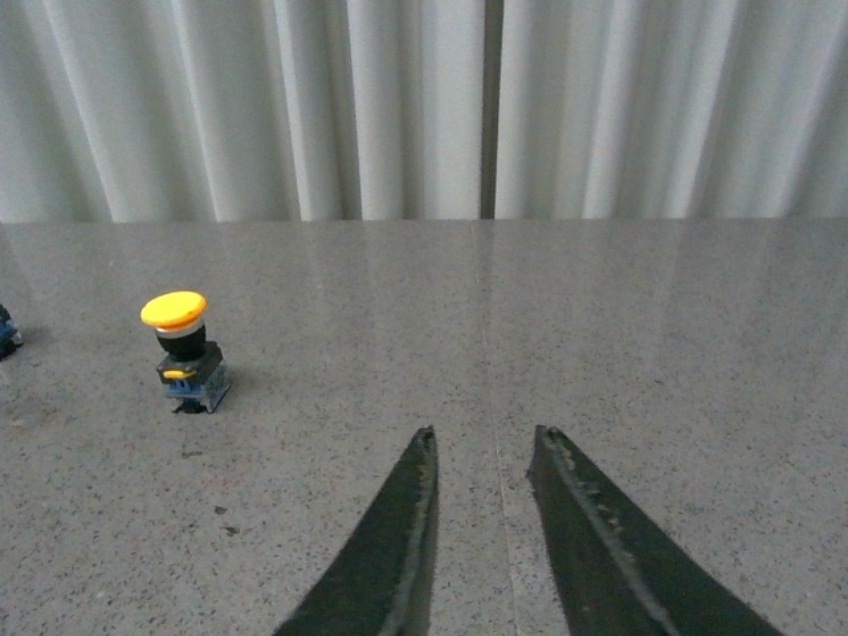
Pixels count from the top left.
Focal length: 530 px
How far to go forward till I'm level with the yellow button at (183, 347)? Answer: Roughly 0.202 m
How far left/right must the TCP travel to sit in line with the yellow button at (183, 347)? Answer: 0.160 m to the left
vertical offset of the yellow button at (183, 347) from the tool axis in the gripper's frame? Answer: 0.109 m down
